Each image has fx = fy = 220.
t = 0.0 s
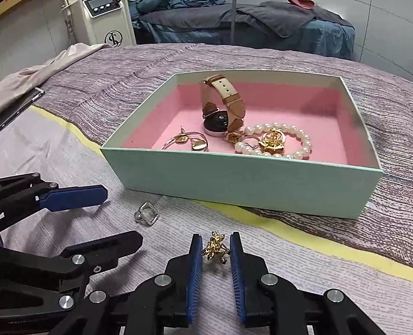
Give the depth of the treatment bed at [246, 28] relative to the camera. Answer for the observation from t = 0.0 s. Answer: About 74.5 cm from the camera.
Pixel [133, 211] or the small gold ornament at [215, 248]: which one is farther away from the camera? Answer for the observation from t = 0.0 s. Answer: The farther one is pixel [133, 211].
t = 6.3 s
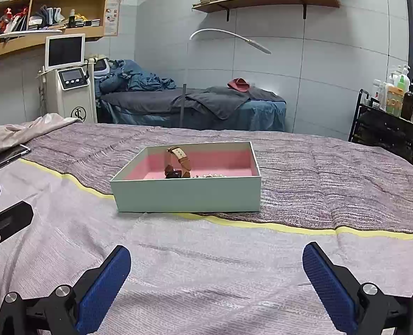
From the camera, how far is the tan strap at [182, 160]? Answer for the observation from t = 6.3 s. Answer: Depth: 33.6 cm.
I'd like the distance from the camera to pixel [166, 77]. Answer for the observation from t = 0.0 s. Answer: Close to 34.7 cm.
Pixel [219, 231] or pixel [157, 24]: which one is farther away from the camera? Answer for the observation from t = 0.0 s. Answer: Pixel [157, 24] is further.
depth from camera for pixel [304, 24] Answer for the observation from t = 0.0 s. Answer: Its depth is about 63.5 cm.
